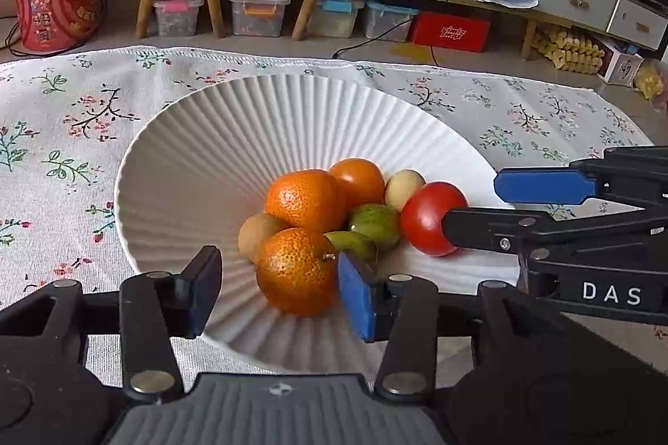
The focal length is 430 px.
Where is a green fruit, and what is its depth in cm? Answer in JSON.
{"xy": [377, 221], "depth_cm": 20.8}
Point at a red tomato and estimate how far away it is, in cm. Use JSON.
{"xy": [424, 211], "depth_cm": 19.5}
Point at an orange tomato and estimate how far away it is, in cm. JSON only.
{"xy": [360, 179], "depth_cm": 22.7}
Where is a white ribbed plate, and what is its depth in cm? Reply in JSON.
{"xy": [201, 167], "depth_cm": 23.1}
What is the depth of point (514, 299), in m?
0.085
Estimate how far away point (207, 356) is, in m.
0.170
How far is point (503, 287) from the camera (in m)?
0.092
